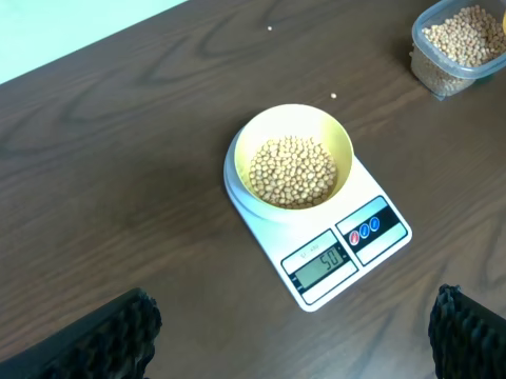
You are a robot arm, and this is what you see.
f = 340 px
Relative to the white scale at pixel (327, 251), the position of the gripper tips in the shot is lower.
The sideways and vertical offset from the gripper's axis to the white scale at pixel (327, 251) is 0.03 m to the right and 0.15 m down.
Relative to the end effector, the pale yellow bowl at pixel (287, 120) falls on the left.
